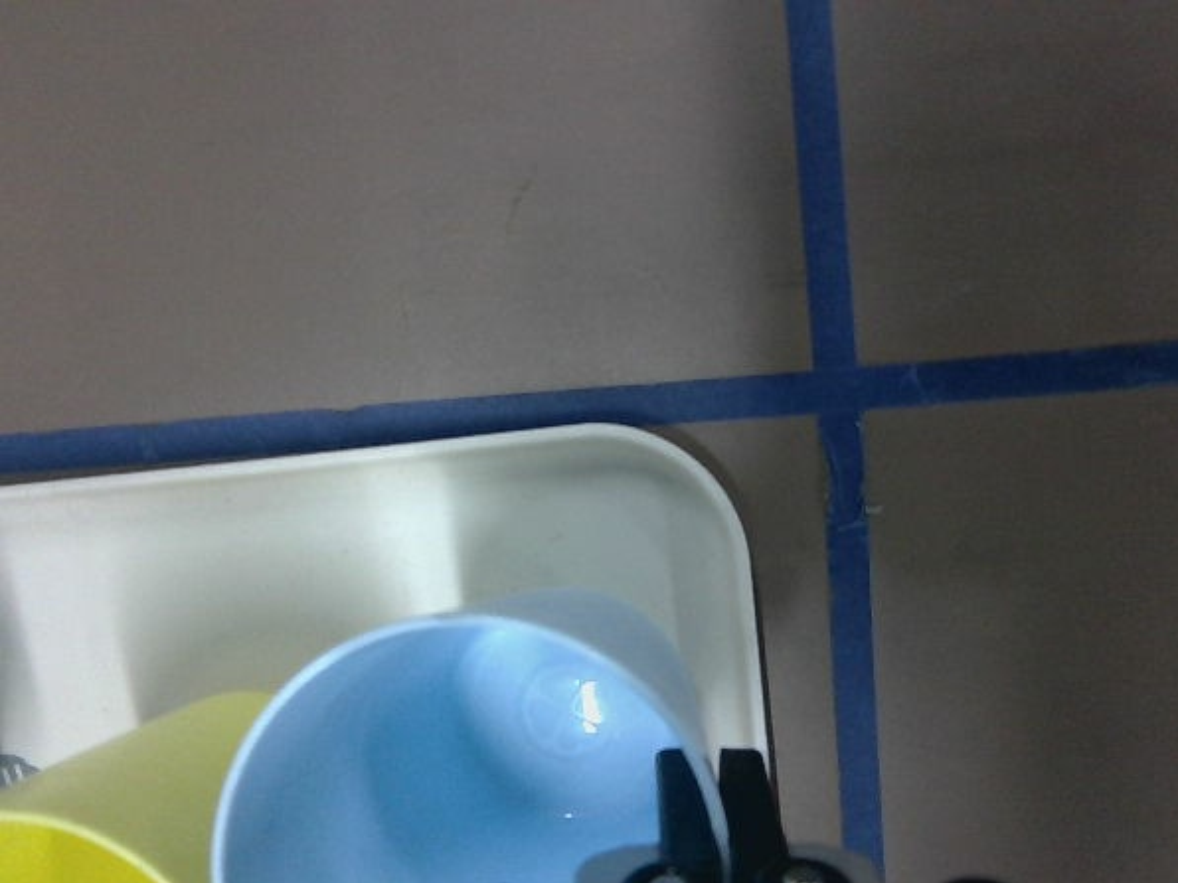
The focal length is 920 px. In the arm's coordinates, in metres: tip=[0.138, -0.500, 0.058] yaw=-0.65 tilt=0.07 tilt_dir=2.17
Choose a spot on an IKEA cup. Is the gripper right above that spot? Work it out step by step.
IKEA cup: at (463, 751)
Going straight down, the gripper lands at: (708, 694)
Gap right in the image ≈ -0.057 m
Gap up in the image ≈ -0.009 m
Image right, in the arm's axes = (cos(yaw), sin(yaw)) = (cos(-0.65), sin(-0.65)) = (0.796, -0.605)
Image up, in the arm's axes = (-sin(yaw), cos(yaw)) = (0.605, 0.796)
Move = gap right × image right + gap up × image up = -0.057 × (0.796, -0.605) + (-0.009) × (0.605, 0.796) = (-0.051, 0.027) m
Target = tip + move = (0.138, -0.500) + (-0.051, 0.027) = (0.087, -0.473) m
Distance to move = √((-0.051)² + 0.027²) = 0.058 m
Lined up (within 0.02 m)? 0.058 ≥ 0.02, so no
